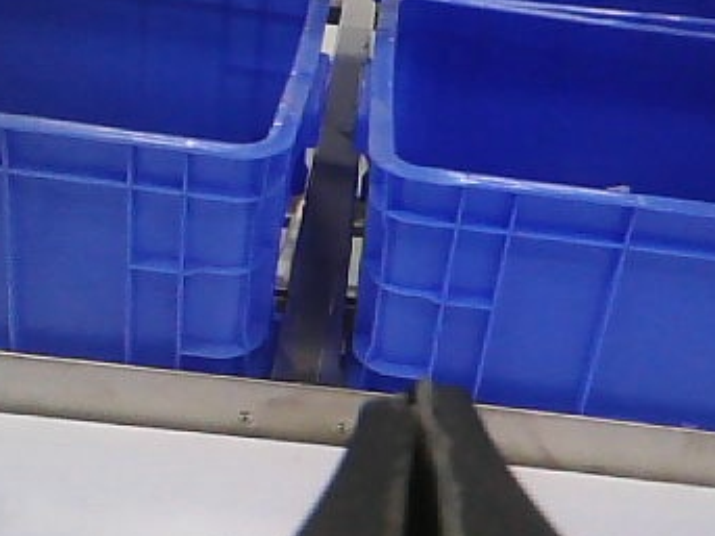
Operator: Please report the distance between the lens and the spot at pixel (528, 80).
Robot: about 0.809 metres
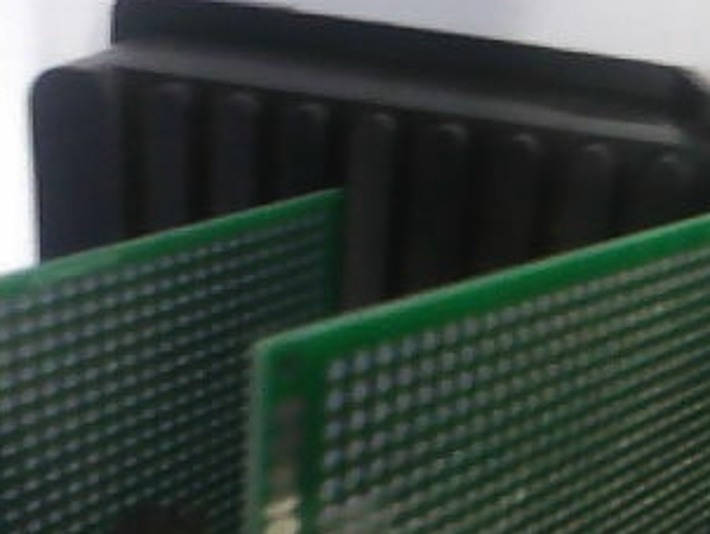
Operator: Please report the distance between the lens and the spot at pixel (269, 109).
Robot: about 0.155 metres
